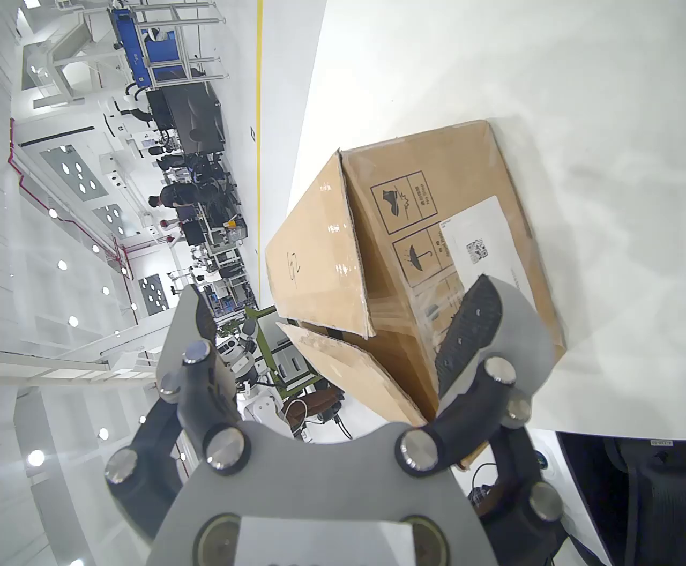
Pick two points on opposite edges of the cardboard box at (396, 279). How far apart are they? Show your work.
Actual span ≈ 24.2 cm
Edges: (294, 318), (529, 231)
Span in the image = sqrt((529 - 294)^2 + (318 - 231)^2) = 251 px
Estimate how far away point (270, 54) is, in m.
1.852
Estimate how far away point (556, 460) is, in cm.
49.0
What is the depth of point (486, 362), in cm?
7.1
